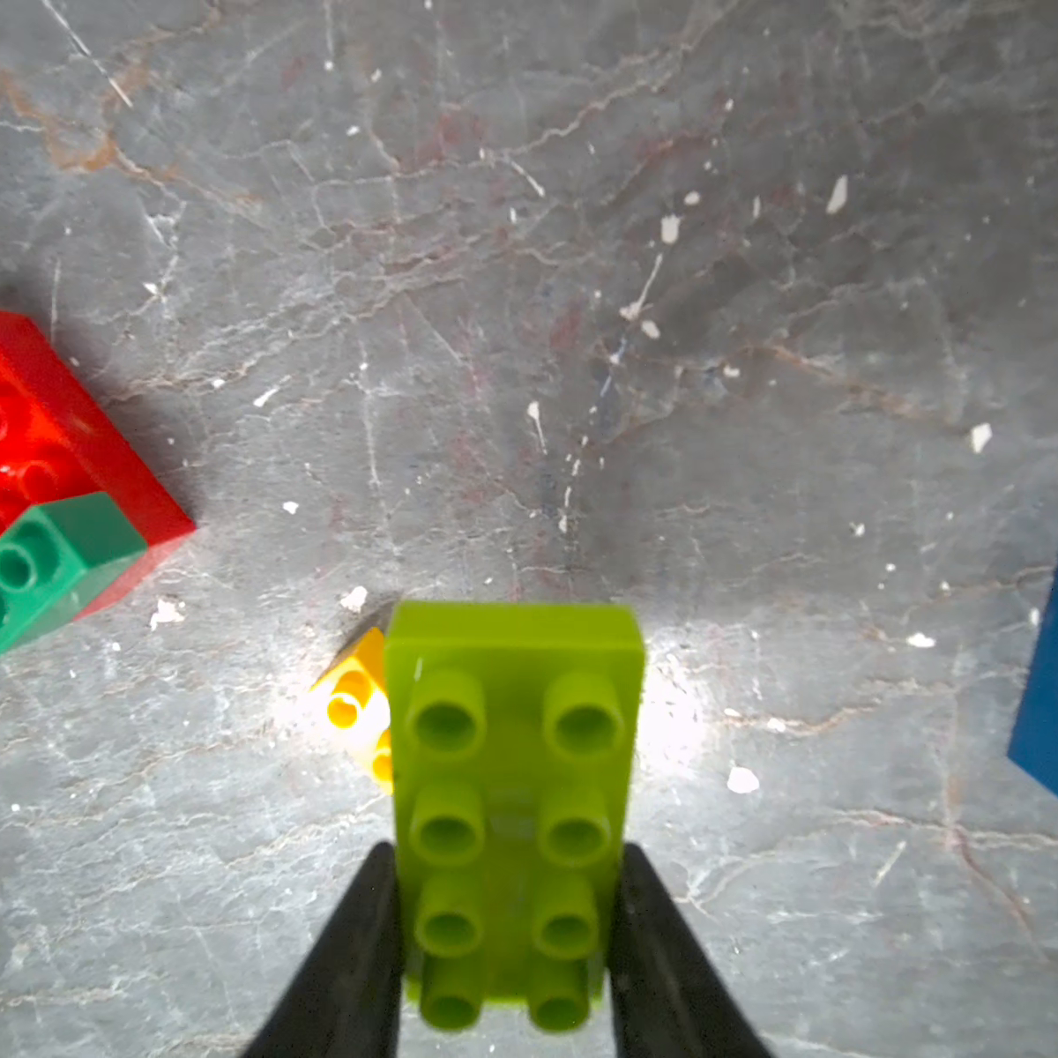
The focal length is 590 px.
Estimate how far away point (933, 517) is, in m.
0.143
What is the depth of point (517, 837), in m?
0.078
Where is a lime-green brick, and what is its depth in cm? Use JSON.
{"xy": [513, 685], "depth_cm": 7.3}
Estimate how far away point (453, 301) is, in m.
0.140
